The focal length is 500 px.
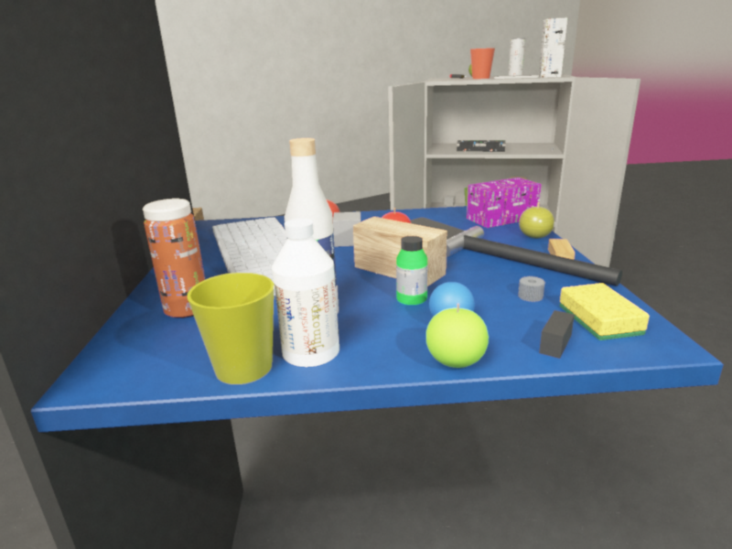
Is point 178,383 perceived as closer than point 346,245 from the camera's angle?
Yes

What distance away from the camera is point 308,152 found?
0.592 m

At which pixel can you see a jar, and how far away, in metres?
[174, 253], 0.644 metres

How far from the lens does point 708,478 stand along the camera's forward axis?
143.0cm

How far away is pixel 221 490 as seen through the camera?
1.219 meters

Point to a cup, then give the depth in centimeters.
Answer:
(236, 327), 50.3 centimeters

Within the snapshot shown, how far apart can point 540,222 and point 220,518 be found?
38.76 inches

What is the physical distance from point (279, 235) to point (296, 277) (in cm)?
43.5

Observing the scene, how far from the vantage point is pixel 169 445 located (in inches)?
35.18

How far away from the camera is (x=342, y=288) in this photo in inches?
29.77

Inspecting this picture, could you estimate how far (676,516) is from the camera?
1.318m

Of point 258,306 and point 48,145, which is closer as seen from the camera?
point 258,306

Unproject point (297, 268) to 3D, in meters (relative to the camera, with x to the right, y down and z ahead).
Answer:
(-0.072, -0.006, 0.526)

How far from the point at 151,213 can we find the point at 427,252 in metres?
0.375

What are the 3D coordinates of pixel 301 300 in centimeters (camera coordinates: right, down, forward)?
(-6.9, 2.8, 53.5)

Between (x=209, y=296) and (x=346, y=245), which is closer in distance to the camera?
(x=209, y=296)

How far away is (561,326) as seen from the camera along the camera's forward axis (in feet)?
1.876

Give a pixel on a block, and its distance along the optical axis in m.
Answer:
(385, 246), 0.773 m

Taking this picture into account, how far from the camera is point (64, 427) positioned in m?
0.525

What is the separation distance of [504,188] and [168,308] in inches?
25.73
